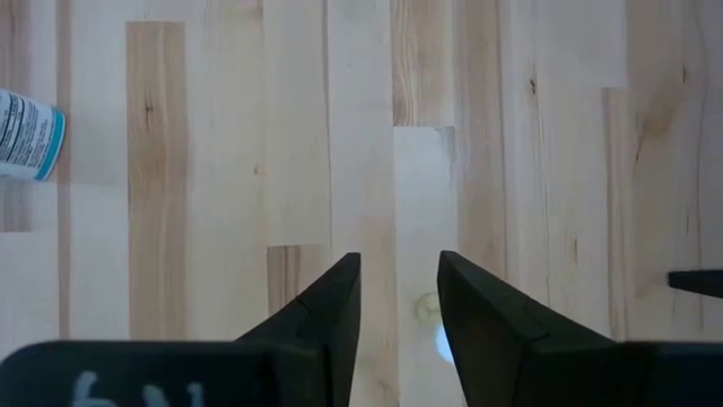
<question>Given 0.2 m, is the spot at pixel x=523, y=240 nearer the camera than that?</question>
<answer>no</answer>
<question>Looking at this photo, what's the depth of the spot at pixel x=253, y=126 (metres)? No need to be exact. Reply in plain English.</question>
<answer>From the lens, the spot at pixel x=253, y=126 is about 0.25 m away.</answer>
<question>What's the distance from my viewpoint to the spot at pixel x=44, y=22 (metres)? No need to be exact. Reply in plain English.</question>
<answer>Seen from the camera, the spot at pixel x=44, y=22 lies at a depth of 0.24 m.</answer>
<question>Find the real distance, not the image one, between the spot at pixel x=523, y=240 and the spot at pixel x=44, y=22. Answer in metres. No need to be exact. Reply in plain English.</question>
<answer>From the spot at pixel x=523, y=240 to the spot at pixel x=44, y=22 it is 0.35 m.</answer>
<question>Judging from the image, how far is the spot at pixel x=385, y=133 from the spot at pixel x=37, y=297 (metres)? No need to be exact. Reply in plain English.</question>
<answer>As the crow flies, the spot at pixel x=385, y=133 to the spot at pixel x=37, y=297 is 0.25 m.</answer>
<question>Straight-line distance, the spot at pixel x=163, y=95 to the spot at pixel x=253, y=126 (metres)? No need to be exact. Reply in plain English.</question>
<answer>A straight line from the spot at pixel x=163, y=95 to the spot at pixel x=253, y=126 would be 0.06 m long.</answer>
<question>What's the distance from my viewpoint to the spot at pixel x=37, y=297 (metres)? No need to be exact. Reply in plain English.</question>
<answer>The photo places the spot at pixel x=37, y=297 at a depth of 0.23 m.</answer>
